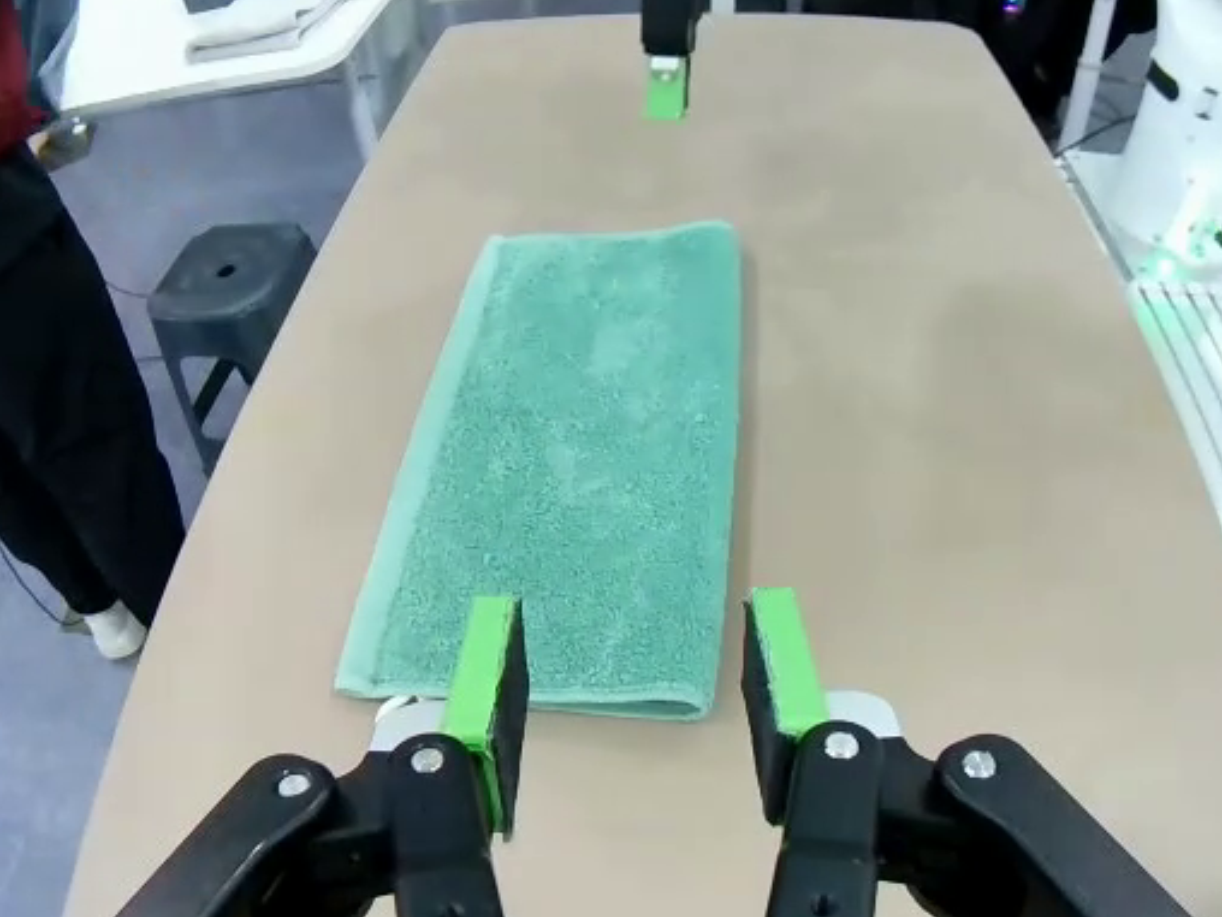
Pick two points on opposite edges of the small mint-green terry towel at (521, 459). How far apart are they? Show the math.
Real span ≈ 18.4 cm
Edges: (408, 451), (732, 474)
Span in pixels = √((732 - 408)² + (474 - 451)²) = 325 px
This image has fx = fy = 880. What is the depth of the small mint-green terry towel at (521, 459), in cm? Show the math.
Distance = focal length · real span / span in pixels = 880 · 18.4 / 325 = 49.8 cm
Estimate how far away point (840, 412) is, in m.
0.498
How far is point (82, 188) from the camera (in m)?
2.482
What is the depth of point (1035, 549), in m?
0.426
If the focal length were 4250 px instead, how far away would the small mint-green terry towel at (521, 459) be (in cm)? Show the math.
Distance = focal length · real span / span in pixels = 4250 · 18.4 / 325 = 240.6 cm
